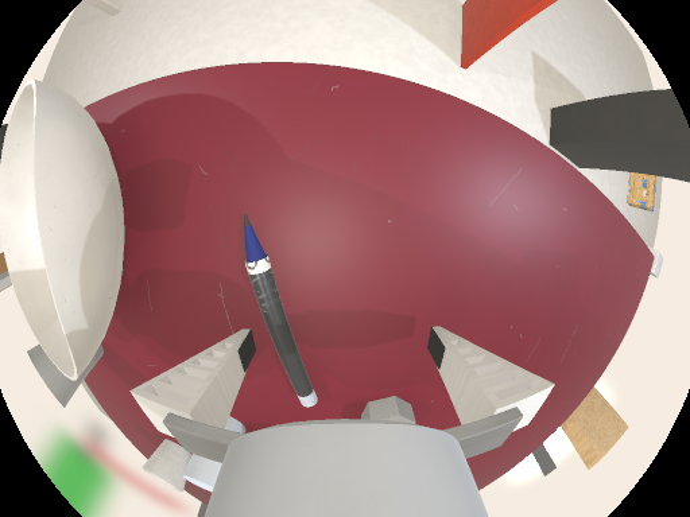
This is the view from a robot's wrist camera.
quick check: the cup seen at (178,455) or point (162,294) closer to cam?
Point (162,294).
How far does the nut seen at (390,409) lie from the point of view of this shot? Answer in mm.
147 millimeters.
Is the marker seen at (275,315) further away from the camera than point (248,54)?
No.
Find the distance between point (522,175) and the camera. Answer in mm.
108 millimeters.
